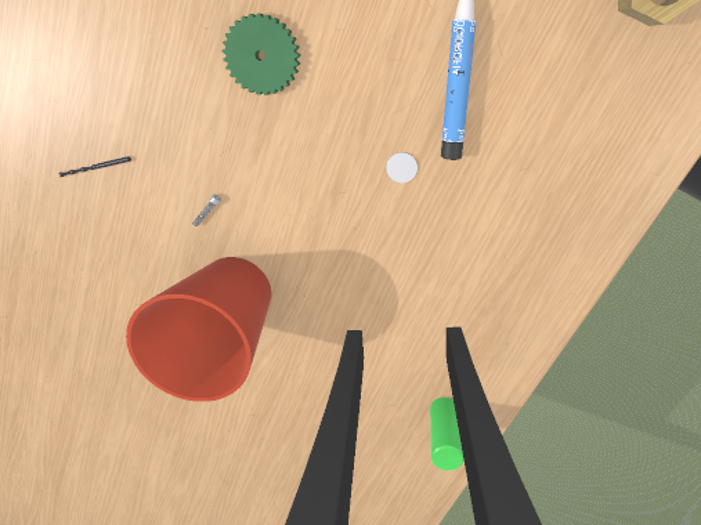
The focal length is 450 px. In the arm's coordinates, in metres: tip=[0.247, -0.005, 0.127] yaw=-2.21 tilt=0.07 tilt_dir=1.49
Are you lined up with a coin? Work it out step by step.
Coin: pixel (401, 167)
Going straight down, the gripper lands at: (415, 171)
Gap right in the image ≈ -0.010 m
Gap up in the image ≈ 0.002 m
Image right, in the arm's axes = (cos(yaw), sin(yaw)) = (cos(-2.21), sin(-2.21)) = (-0.597, -0.803)
Image up, in the arm's axes = (-sin(yaw), cos(yaw)) = (0.803, -0.597)
Move = gap right * image right + gap up * image up = -0.010 * (-0.597, -0.803) + 0.002 * (0.803, -0.597) = (0.008, 0.007) m
New position = tip + move = (0.247, -0.005) + (0.008, 0.007) = (0.255, 0.002) m
Length of the move = sqrt(0.008^2 + 0.007^2) = 0.011 m
Lined up (within 0.02 m)? 0.011 < 0.02, so yes
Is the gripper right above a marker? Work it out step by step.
Marker: pixel (459, 71)
Going straight down, the gripper lands at: (415, 171)
Gap right in the image ≈ 0.029 m
Gap up in the image ≈ 0.068 m
Image right, in the arm's axes = (cos(yaw), sin(yaw)) = (cos(-2.21), sin(-2.21)) = (-0.597, -0.803)
Image up, in the arm's axes = (-sin(yaw), cos(yaw)) = (0.803, -0.597)
Move = gap right * image right + gap up * image up = 0.029 * (-0.597, -0.803) + 0.068 * (0.803, -0.597) = (0.037, -0.064) m
New position = tip + move = (0.247, -0.005) + (0.037, -0.064) = (0.284, -0.069) m
Length of the move = sqrt(0.037^2 + (-0.064)^2) = 0.074 m
Lined up (within 0.02 m)? 0.074 >= 0.02, so no
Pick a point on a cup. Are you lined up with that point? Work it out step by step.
Cup: pixel (198, 335)
Going straight down, the gripper lands at: (415, 171)
Gap right in the image ≈ -0.174 m
Gap up in the image ≈ -0.122 m
Image right, in the arm's axes = (cos(yaw), sin(yaw)) = (cos(-2.21), sin(-2.21)) = (-0.597, -0.803)
Image up, in the arm's axes = (-sin(yaw), cos(yaw)) = (0.803, -0.597)
Move = gap right * image right + gap up * image up = -0.174 * (-0.597, -0.803) + (-0.122) * (0.803, -0.597) = (0.006, 0.213) m
New position = tip + move = (0.247, -0.005) + (0.006, 0.213) = (0.253, 0.208) m
Length of the move = sqrt(0.006^2 + 0.213^2) = 0.213 m
Lined up (within 0.02 m)? 0.213 >= 0.02, so no
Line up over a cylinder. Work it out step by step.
Cylinder: pixel (445, 435)
Going straight down, the gripper lands at: (415, 171)
Gap right in the image ≈ 0.020 m
Gap up in the image ≈ -0.204 m
Image right, in the arm's axes = (cos(yaw), sin(yaw)) = (cos(-2.21), sin(-2.21)) = (-0.597, -0.803)
Image up, in the arm's axes = (-sin(yaw), cos(yaw)) = (0.803, -0.597)
Move = gap right * image right + gap up * image up = 0.020 * (-0.597, -0.803) + (-0.204) * (0.803, -0.597) = (-0.176, 0.106) m
New position = tip + move = (0.247, -0.005) + (-0.176, 0.106) = (0.071, 0.101) m
Length of the move = sqrt((-0.176)^2 + 0.106^2) = 0.205 m
Lined up to begin with (within 0.02 m)? 0.205 >= 0.02, so no
